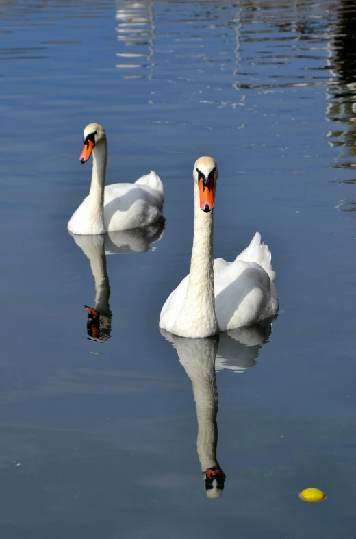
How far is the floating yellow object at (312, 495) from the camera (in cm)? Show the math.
Opposite edges: (298, 495), (326, 495)
Real size ≈ 17.8 cm
Size in the image = 326 - 298 = 28 px
Focal length ≈ 1950 px
Distance = focal length * real size / size in the image = 1950 * 17.8 / 28 = 1239.6 cm
